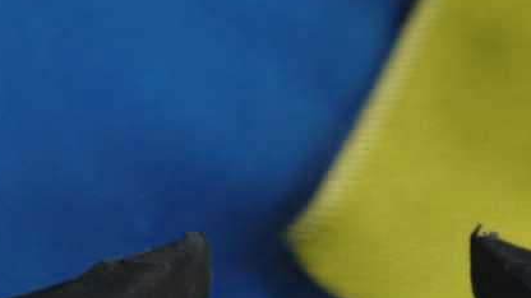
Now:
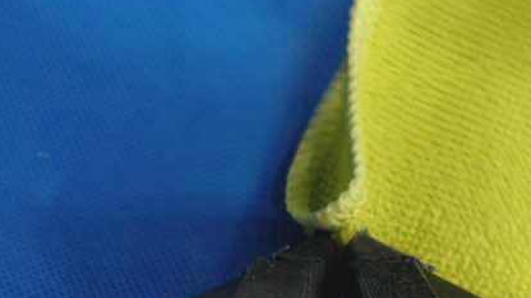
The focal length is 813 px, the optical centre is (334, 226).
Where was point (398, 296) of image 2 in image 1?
on the gripper
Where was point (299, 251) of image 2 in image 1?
on the gripper
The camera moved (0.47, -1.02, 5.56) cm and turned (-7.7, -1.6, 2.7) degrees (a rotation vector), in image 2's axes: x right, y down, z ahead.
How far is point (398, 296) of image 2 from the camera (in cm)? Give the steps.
Match in image 1: it moves with the camera, so can't triangulate
Estimated depth ≈ 10.7 cm
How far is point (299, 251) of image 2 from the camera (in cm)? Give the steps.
Match in image 1: it moves with the camera, so can't triangulate
Estimated depth ≈ 12.6 cm
